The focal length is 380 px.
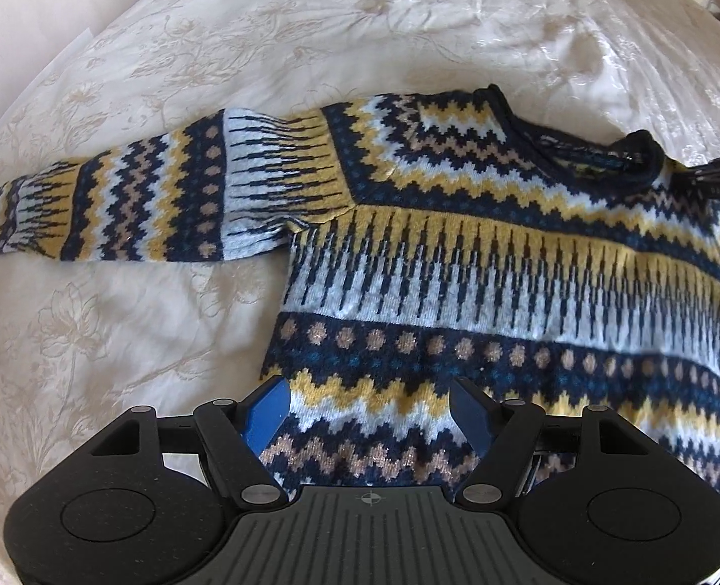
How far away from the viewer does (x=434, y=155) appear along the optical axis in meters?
0.25

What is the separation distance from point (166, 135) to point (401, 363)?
10.00 inches

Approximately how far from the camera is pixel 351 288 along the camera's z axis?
21.0 centimetres

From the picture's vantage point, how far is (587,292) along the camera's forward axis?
0.670 feet

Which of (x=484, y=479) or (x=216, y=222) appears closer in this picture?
(x=484, y=479)

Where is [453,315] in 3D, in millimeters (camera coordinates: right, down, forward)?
(52, 13, 202)

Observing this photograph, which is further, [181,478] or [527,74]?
[527,74]

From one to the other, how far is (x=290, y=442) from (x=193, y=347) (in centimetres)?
8.1

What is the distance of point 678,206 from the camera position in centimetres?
23.1

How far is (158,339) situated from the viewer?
20.4 centimetres

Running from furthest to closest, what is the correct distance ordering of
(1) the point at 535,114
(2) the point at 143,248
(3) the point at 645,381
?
(1) the point at 535,114 → (2) the point at 143,248 → (3) the point at 645,381

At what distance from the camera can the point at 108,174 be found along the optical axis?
0.780 ft

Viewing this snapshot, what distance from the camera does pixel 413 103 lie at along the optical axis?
0.877ft

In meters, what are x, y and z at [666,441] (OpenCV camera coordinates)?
(0.195, 0.094, 0.163)

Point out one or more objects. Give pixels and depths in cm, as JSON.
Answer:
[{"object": "patterned knit sweater", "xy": [475, 264], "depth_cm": 21.5}, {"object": "collar", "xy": [641, 159], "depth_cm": 24.2}, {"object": "cream floral bedspread", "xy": [223, 39], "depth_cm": 33.3}]

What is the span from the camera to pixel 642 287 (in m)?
0.20

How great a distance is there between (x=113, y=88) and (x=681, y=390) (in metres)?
0.58

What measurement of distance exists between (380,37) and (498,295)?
0.29m
